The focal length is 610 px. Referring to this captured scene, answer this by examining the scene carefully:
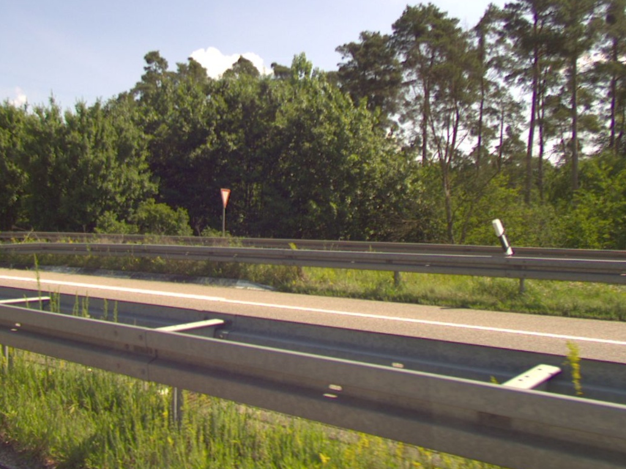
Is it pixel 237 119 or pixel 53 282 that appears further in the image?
pixel 237 119

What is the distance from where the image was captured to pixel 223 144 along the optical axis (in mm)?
37770

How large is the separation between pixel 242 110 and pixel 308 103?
478cm

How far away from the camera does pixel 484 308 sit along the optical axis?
932 cm

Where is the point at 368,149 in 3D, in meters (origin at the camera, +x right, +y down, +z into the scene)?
(2.86, -4.43, 33.40)

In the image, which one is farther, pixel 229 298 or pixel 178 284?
pixel 178 284

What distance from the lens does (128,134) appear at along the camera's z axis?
3311cm

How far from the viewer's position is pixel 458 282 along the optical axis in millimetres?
10695

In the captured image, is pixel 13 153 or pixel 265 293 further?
pixel 13 153

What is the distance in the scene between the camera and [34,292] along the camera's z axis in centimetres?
1105

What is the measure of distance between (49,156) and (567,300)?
2799cm

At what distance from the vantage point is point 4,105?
3502 centimetres

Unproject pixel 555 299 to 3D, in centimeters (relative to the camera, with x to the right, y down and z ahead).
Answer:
(347, 91, 964)

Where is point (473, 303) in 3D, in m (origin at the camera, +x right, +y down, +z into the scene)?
(2.30, 0.98, 9.48)

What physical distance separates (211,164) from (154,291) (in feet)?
86.2

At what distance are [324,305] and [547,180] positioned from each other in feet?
146

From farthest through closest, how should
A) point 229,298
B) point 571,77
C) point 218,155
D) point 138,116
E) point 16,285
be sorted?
point 571,77
point 138,116
point 218,155
point 16,285
point 229,298

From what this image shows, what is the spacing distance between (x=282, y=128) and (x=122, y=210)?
10.1 meters

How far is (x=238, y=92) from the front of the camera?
38.3 m

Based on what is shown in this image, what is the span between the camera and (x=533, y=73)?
51.3m

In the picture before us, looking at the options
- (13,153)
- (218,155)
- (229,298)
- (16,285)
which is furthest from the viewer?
(218,155)

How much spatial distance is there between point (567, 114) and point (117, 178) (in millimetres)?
35420

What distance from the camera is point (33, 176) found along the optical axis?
32.1 meters
